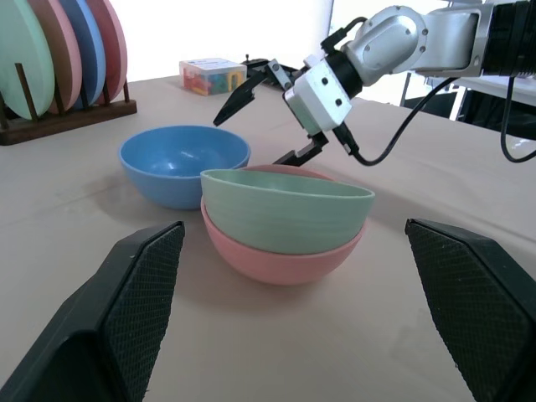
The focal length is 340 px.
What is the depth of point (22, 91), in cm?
46.0
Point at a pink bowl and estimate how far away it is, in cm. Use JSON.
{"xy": [261, 265], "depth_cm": 21.7}
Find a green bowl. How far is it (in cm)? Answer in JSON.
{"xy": [274, 213], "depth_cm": 19.7}
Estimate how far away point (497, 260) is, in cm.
6.9
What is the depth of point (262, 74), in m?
0.324
